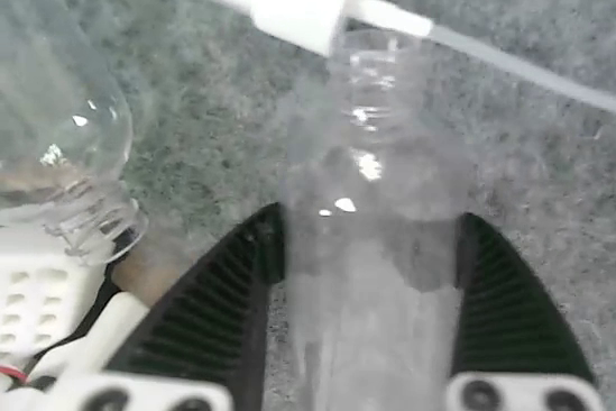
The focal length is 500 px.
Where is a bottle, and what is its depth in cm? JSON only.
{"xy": [377, 185], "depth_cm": 11.9}
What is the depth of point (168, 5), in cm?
11.9
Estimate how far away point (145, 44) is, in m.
0.124
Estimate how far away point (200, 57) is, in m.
0.125
